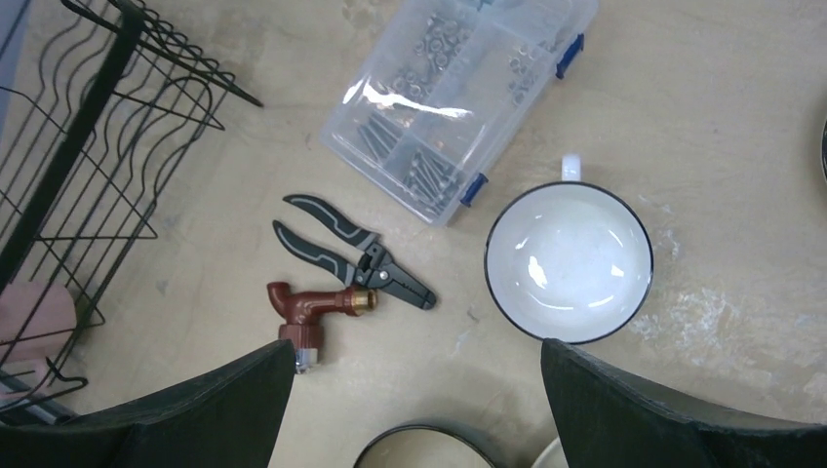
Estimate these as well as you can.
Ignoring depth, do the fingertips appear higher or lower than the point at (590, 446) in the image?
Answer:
Higher.
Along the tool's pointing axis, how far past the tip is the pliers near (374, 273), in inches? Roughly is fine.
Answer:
Around 7in.
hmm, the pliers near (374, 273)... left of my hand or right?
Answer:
Left.
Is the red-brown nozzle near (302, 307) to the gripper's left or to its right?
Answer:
Left.
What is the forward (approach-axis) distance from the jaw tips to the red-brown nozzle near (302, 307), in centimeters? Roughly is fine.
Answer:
Around 15cm.
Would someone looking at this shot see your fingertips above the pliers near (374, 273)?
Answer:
No.
